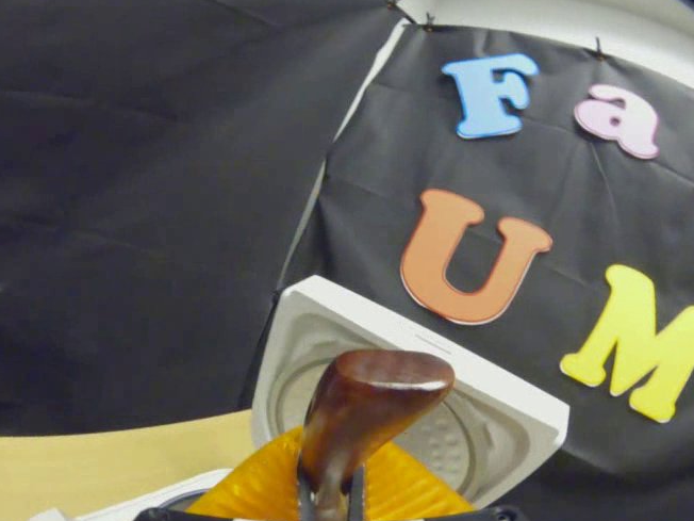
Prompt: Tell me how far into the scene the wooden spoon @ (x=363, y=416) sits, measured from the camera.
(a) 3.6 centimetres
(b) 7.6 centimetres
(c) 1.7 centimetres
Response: (b)

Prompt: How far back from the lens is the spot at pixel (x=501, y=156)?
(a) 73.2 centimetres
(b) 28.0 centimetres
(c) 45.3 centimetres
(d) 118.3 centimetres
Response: (a)

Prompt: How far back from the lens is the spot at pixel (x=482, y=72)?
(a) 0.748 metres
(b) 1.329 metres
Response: (a)

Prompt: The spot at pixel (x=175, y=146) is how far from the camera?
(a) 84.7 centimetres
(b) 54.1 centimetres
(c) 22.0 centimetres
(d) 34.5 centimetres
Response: (a)

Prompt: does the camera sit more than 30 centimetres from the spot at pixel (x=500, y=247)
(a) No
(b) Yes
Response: (b)

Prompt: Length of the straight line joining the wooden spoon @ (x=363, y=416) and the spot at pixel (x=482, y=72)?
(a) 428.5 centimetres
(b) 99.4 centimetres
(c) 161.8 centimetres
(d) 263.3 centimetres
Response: (b)

